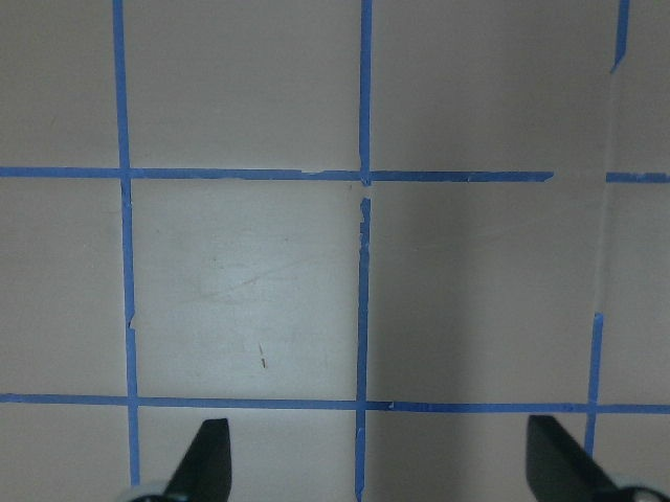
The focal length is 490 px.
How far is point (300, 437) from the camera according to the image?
53.1 cm

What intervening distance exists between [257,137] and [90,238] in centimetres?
20.2

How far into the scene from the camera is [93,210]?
0.497m

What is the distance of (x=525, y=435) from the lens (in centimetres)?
52.3

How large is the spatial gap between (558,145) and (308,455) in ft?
1.359

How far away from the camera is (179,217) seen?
19.55 inches

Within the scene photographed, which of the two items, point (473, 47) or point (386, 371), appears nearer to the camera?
point (473, 47)

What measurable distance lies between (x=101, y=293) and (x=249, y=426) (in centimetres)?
21.1

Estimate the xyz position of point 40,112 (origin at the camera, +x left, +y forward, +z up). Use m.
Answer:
(0.300, 0.482, 0.137)

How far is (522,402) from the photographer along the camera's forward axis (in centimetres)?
51.9

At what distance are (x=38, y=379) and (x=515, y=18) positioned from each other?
2.004ft

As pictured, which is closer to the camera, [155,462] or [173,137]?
[173,137]

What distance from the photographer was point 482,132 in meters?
0.477

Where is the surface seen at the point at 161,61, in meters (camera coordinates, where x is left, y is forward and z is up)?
(0.176, 0.472, 0.183)

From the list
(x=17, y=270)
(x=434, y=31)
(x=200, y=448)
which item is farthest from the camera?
(x=17, y=270)

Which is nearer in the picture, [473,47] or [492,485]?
[473,47]

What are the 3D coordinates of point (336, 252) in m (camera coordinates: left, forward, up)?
(0.007, 0.499, -0.002)

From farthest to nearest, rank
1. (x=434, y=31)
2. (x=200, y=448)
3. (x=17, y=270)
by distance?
(x=17, y=270) > (x=434, y=31) > (x=200, y=448)

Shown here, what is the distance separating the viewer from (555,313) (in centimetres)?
50.3

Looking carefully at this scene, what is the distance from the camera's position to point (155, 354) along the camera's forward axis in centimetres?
52.0

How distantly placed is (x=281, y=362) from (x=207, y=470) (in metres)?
0.405

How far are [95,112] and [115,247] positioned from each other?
0.135m

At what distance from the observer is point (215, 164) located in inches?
19.19
